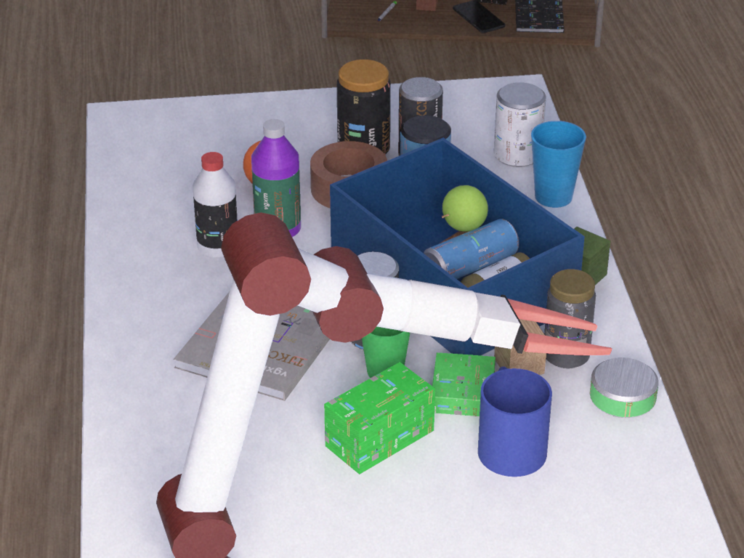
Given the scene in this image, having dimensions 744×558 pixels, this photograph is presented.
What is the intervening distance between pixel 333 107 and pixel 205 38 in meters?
1.63

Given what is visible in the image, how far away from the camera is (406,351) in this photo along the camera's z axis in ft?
7.28

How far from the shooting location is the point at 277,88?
4138 mm

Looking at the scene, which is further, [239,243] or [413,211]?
[413,211]

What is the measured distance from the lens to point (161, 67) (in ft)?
13.83

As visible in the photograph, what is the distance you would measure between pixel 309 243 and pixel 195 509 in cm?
72.4

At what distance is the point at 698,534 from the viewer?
2.02 metres

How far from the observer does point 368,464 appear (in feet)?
6.89

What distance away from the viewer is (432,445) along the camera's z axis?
2.14 metres

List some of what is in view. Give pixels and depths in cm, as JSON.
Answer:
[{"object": "bottle", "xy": [213, 204], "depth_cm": 239.5}]

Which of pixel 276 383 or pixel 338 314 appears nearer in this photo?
pixel 338 314

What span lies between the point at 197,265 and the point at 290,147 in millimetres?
211

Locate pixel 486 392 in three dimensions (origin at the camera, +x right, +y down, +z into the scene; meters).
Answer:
(0.139, 0.138, 2.098)

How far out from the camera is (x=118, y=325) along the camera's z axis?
2329 mm

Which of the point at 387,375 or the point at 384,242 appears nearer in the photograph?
the point at 387,375

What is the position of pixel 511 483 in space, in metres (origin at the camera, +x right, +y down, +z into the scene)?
(0.168, 0.247, 2.088)

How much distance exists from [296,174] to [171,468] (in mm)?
517

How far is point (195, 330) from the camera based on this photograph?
2.32 metres
